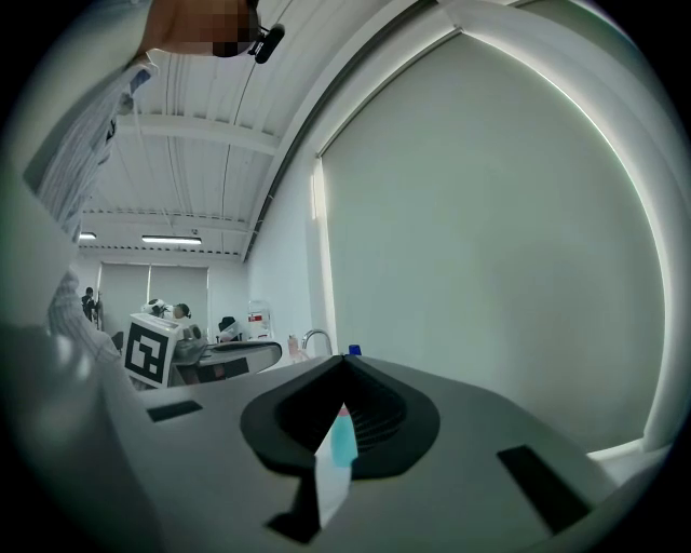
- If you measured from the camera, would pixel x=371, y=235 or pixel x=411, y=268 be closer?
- Pixel x=411, y=268.
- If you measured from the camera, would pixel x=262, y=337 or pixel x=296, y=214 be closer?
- Pixel x=296, y=214.
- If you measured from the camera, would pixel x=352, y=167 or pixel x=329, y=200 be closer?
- Pixel x=352, y=167.
